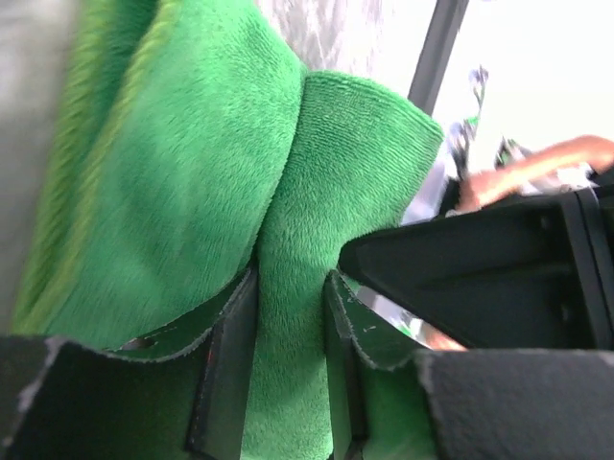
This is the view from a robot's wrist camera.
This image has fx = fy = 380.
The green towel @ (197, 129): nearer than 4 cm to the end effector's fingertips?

no

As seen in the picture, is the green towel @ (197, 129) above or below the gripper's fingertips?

above

